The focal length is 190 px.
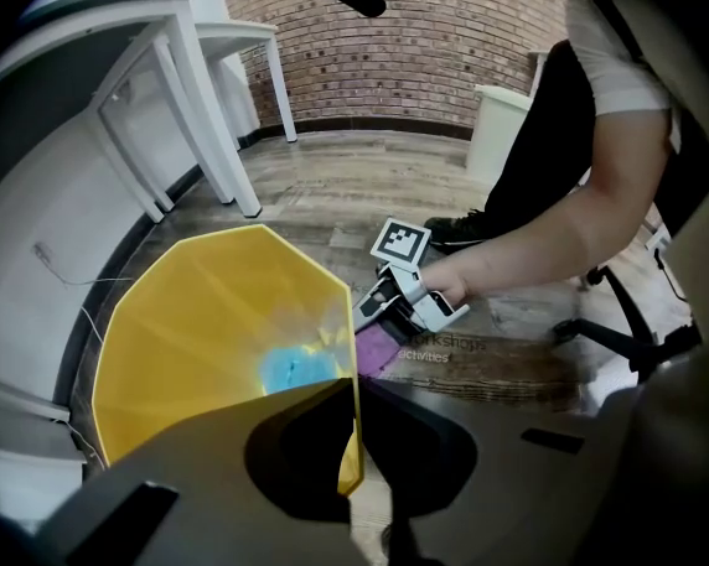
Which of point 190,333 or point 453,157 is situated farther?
point 453,157

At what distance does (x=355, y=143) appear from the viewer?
3.183ft

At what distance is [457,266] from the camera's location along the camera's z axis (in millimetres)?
237

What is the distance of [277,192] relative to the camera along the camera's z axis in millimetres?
702

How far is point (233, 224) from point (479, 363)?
848mm

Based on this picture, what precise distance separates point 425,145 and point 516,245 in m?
1.093

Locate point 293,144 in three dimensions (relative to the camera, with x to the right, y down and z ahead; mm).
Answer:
(-397, -916, 1041)

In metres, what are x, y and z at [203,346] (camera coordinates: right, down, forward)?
(-0.150, 0.062, 0.150)

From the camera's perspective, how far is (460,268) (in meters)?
0.235

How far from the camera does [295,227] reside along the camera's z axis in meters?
0.571

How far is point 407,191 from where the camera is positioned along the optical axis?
65.6 cm

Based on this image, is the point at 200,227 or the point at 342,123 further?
the point at 342,123

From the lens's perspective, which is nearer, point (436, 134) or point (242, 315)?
point (242, 315)

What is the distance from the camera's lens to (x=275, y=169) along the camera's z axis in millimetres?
838

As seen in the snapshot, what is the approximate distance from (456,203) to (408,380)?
24.43 inches

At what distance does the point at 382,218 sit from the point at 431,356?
0.423 metres

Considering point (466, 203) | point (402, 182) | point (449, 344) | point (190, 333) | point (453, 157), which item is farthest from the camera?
point (453, 157)

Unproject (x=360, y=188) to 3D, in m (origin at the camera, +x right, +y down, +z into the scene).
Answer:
(0.022, -0.359, 0.672)

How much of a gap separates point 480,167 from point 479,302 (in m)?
0.709

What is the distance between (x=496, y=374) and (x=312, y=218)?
0.648m

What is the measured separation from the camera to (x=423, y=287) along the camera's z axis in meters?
0.224

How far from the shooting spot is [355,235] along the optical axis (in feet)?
1.752

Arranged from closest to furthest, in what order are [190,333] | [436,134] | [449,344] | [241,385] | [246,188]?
[190,333], [241,385], [449,344], [246,188], [436,134]
